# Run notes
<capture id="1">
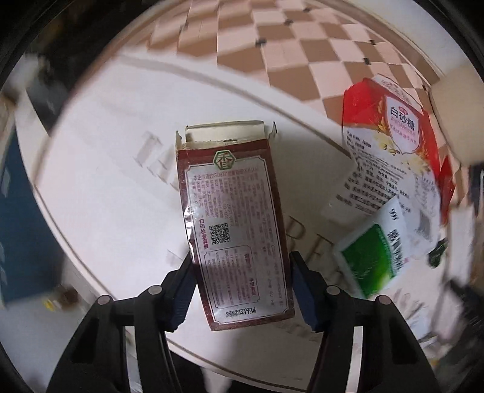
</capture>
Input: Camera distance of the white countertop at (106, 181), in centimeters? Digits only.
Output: 16.0
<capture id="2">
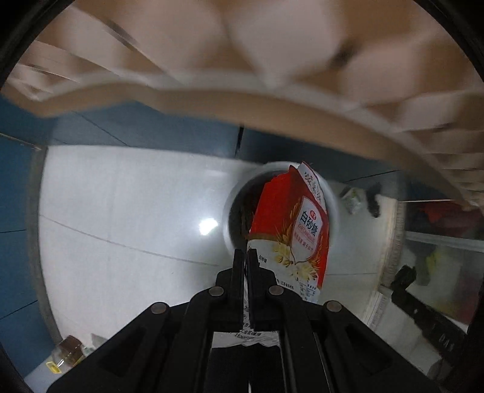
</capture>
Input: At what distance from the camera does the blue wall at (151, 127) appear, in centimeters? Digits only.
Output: 34.1
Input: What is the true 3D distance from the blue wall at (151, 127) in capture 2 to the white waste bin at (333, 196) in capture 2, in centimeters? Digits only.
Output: 43.8
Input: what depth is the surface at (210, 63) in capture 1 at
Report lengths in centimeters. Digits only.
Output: 17.2
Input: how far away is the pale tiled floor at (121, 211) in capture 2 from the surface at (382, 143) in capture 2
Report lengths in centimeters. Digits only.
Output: 79.4
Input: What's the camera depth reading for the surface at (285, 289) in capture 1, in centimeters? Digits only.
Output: 10.0
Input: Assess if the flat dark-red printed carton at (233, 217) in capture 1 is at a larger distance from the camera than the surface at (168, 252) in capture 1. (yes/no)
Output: no
